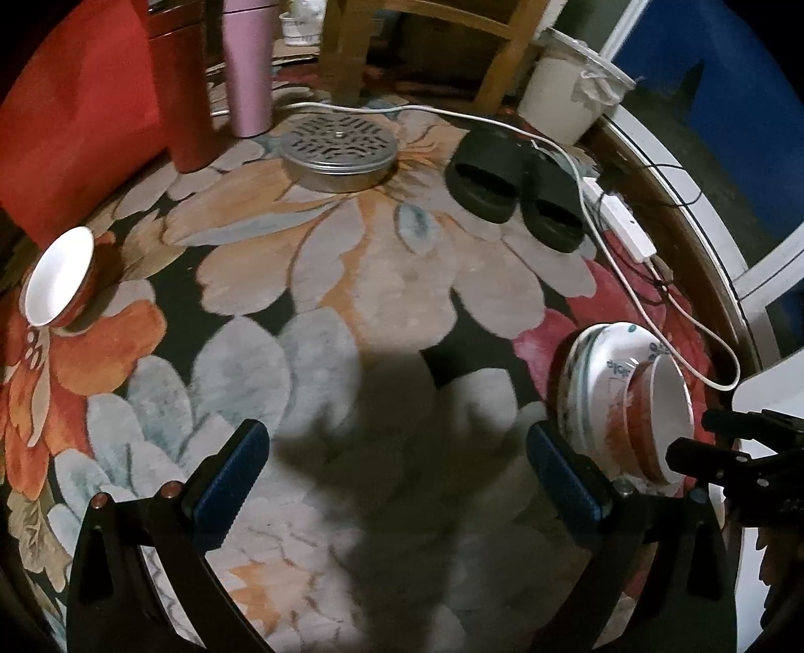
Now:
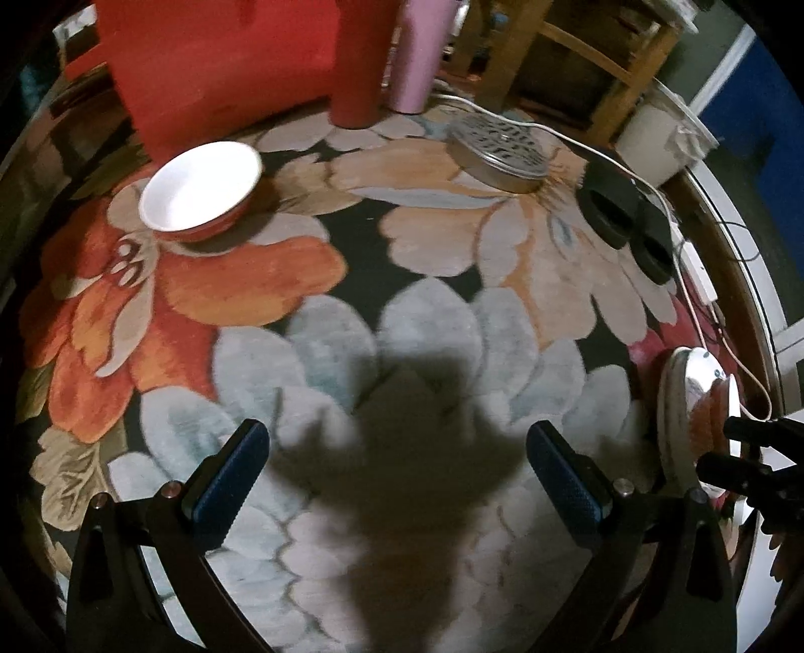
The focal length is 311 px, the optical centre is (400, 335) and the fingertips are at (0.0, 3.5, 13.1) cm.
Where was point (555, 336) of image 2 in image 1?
[388, 352]
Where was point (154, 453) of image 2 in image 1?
[68, 503]
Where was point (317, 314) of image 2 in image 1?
[146, 374]
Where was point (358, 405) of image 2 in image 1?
[179, 454]
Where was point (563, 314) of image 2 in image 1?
[404, 322]
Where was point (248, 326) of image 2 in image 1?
[104, 393]
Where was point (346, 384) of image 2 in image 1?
[170, 435]
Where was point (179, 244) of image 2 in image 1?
[59, 328]
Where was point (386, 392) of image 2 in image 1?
[200, 440]
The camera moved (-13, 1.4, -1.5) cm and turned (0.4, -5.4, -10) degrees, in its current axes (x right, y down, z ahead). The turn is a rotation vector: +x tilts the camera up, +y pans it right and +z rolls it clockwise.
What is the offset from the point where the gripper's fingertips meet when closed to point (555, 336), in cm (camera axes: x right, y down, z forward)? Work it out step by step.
In image 1: (388, 352)
Lens distortion: too large to triangulate
Depth ≈ 25.9 cm
Right of the camera ≈ 14.1 cm
Down from the camera ≈ 0.1 cm
Offset = (right, down, depth) - fingertips = (14.1, 0.1, 25.9) - (0.0, 3.5, 13.1) = (14.1, -3.4, 12.8) cm
Would closing now pinch that exact spot? no
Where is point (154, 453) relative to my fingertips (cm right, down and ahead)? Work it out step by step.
In image 1: (68, 503)
Lens distortion: too large to triangulate
Depth ≈ 15.5 cm
Right of the camera ≈ -17.4 cm
Down from the camera ≈ 8.3 cm
Offset = (right, down, depth) - fingertips = (-17.4, 8.3, 15.5) - (0.0, 3.5, 13.1) = (-17.4, 4.8, 2.4) cm
Would closing now pinch that exact spot? no
